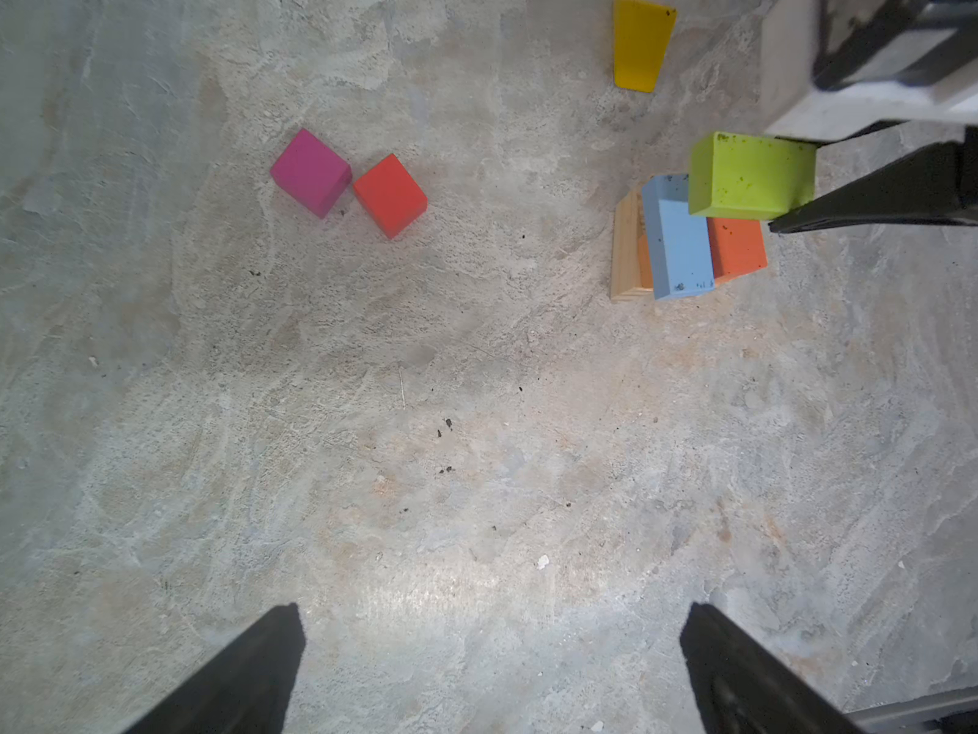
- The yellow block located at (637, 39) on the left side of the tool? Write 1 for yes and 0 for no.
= 0
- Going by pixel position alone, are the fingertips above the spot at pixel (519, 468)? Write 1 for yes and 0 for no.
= 0
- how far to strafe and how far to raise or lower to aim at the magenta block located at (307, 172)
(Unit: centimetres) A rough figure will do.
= left by 10 and up by 9
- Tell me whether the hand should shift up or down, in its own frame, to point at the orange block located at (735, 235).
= up
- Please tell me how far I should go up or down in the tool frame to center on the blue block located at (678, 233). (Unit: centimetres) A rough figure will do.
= up by 6
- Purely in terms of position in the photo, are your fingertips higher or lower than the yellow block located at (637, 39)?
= lower
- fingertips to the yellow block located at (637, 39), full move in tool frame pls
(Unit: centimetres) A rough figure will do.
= right by 10, up by 16 and forward by 27
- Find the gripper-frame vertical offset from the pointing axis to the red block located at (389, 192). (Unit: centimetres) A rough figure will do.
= up by 8
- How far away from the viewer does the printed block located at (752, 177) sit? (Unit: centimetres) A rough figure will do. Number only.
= 18
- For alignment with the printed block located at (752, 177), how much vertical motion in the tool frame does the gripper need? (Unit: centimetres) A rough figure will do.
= up by 9
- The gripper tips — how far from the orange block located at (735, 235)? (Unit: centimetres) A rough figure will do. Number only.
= 23
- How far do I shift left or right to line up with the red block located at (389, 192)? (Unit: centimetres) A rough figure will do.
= left by 6
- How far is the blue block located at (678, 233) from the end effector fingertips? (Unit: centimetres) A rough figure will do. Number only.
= 21
